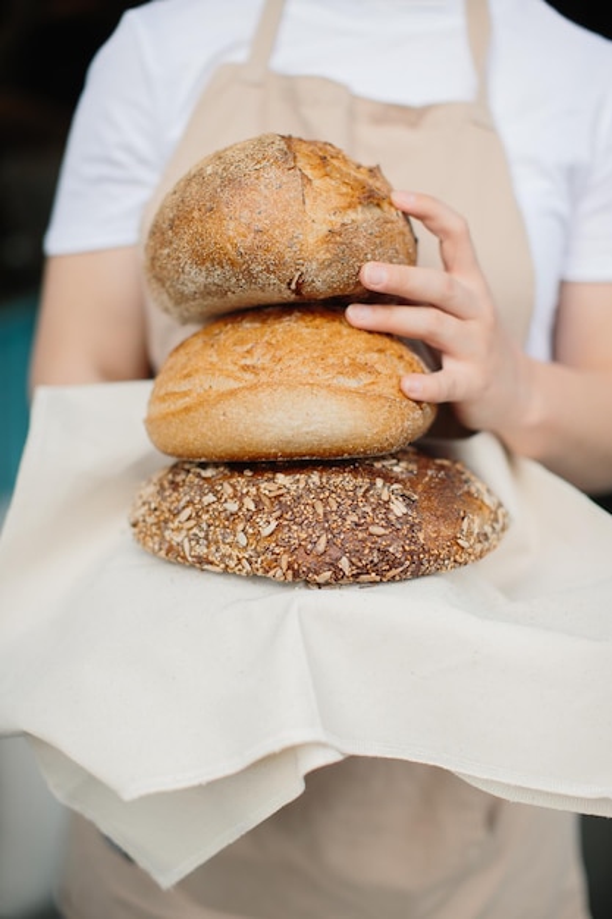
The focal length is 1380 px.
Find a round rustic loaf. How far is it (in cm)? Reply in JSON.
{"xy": [319, 518], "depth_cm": 78.3}
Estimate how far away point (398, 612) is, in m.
0.761
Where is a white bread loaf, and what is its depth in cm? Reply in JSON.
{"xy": [283, 389], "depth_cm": 76.7}
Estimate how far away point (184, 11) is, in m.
1.011
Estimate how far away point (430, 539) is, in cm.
78.9
